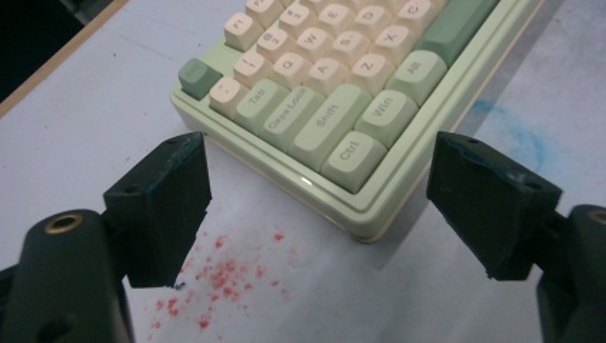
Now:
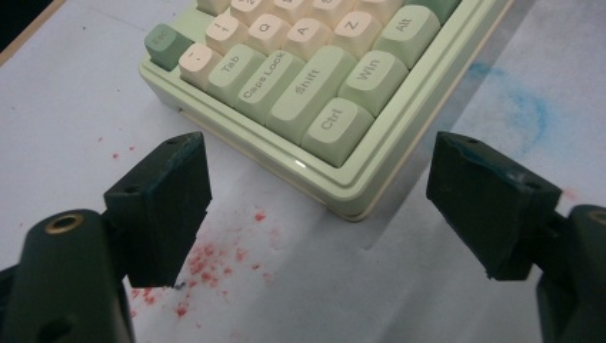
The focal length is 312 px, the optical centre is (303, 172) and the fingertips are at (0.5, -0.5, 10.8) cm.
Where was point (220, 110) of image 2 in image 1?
[246, 138]
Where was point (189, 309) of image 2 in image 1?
[211, 321]
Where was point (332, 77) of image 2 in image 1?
[350, 112]
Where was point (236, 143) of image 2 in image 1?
[260, 168]
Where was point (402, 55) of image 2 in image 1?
[412, 94]
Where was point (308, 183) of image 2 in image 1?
[325, 207]
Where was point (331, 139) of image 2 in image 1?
[348, 168]
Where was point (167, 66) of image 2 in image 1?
[197, 95]
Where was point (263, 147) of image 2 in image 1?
[285, 173]
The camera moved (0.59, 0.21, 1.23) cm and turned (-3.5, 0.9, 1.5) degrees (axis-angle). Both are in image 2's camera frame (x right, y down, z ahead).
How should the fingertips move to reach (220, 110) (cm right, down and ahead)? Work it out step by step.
In image 1: (246, 138)
Lens distortion: small
With the camera's turn undone = (246, 138) rotated by (3.5, -0.9, -1.5) degrees = (239, 120)
Shift in x = 239 − 220 = 19 px
Pixels from centre = 239 − 303 = -64 px
Depth = (focal length × move right − pixels from centre × move ahead) / shift = (312 × 0.59 − (-64) × 1.23) / 19 = (184.08 − (-78.72)) / 19 = 262.8 / 19 = 13.8 cm
Right of the camera = (x − centre x) × depth / focal length = (220 − 303) × 13.8 / 312 = -3.7 cm
Down from the camera = (y − centre y) × depth / focal length = (110 − 172) × 13.8 / 312 = -2.7 cm
From the fingertips = (right, down, depth) − fingertips = (-3.7, -2.7, 13.8) − (0.5, -0.5, 10.8) = (-4.2, -2.2, 3.0) cm
Would closing now pinch that exact spot? no
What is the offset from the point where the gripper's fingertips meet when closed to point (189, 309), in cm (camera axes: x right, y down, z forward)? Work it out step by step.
In image 1: (211, 321)
Lens distortion: small
With the camera's turn undone = (211, 321) rotated by (3.5, -0.9, -1.5) degrees = (212, 301)
Shift in x = 212 − 189 = 23 px
Pixels from centre = 212 − 303 = -91 px
Depth = (focal length × move right − pixels from centre × move ahead) / shift = (312 × 0.59 − (-91) × 1.23) / 23 = (184.08 − (-111.93)) / 23 = 296.01 / 23 = 12.9 cm
Right of the camera = (x − centre x) × depth / focal length = (189 − 303) × 12.9 / 312 = -4.7 cm
Down from the camera = (y − centre y) × depth / focal length = (309 − 172) × 12.9 / 312 = 5.7 cm
From the fingertips = (right, down, depth) − fingertips = (-4.7, 5.7, 12.9) − (0.5, -0.5, 10.8) = (-5.2, 6.2, 2.1) cm
Would closing now pinch that exact spot? no
